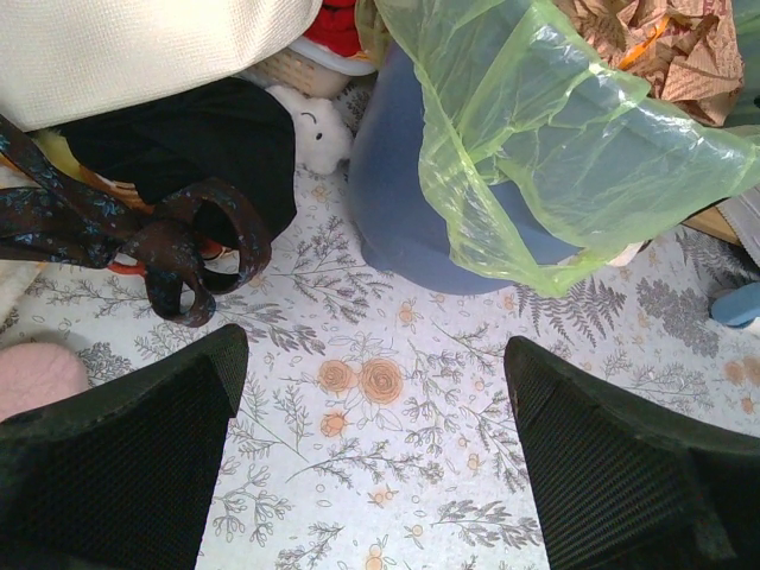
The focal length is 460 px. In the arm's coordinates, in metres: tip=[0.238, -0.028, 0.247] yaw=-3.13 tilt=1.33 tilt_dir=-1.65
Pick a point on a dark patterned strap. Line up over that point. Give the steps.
Dark patterned strap: at (179, 238)
Going straight down, the gripper lands at: (268, 426)
Offset right in the picture ≈ -0.083 m
Offset up in the picture ≈ 0.114 m
Picture right, in the arm's axes = (cos(yaw), sin(yaw)) = (cos(-3.13), sin(-3.13)) = (-1.000, -0.012)
Picture up, in the arm's axes = (-sin(yaw), cos(yaw)) = (0.012, -1.000)
Move = offset right × picture right + offset up × picture up = -0.083 × (-1.000, -0.012) + 0.114 × (0.012, -1.000) = (0.084, -0.113) m
Goal = tip + move = (0.238, -0.028) + (0.084, -0.113) = (0.322, -0.141) m
Length of the move = √(0.084² + (-0.113)²) = 0.141 m
Lined up before the move (within 0.02 m)? 0.141 ≥ 0.02, so no
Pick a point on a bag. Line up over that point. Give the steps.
Bag: at (558, 154)
Going straight down, the gripper lands at: (268, 426)
Offset right in the picture ≈ 0.084 m
Offset up in the picture ≈ 0.096 m
Picture right, in the arm's axes = (cos(yaw), sin(yaw)) = (cos(-3.13), sin(-3.13)) = (-1.000, -0.012)
Picture up, in the arm's axes = (-sin(yaw), cos(yaw)) = (0.012, -1.000)
Move = offset right × picture right + offset up × picture up = 0.084 × (-1.000, -0.012) + 0.096 × (0.012, -1.000) = (-0.083, -0.097) m
Goal = tip + move = (0.238, -0.028) + (-0.083, -0.097) = (0.155, -0.125) m
Length of the move = √((-0.083)² + (-0.097)²) = 0.128 m
Lined up before the move (within 0.02 m)? 0.128 ≥ 0.02, so no
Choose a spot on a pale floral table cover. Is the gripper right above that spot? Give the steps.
Pale floral table cover: at (380, 380)
Going straight down, the gripper lands at: (268, 426)
Offset right in the picture ≈ 0.091 m
Offset up in the picture ≈ 0.044 m
Picture right, in the arm's axes = (cos(yaw), sin(yaw)) = (cos(-3.13), sin(-3.13)) = (-1.000, -0.012)
Picture up, in the arm's axes = (-sin(yaw), cos(yaw)) = (0.012, -1.000)
Move = offset right × picture right + offset up × picture up = 0.091 × (-1.000, -0.012) + 0.044 × (0.012, -1.000) = (-0.090, -0.045) m
Goal = tip + move = (0.238, -0.028) + (-0.090, -0.045) = (0.148, -0.073) m
Length of the move = √((-0.090)² + (-0.045)²) = 0.101 m
Lined up (within 0.02 m)? 0.101 ≥ 0.02, so no
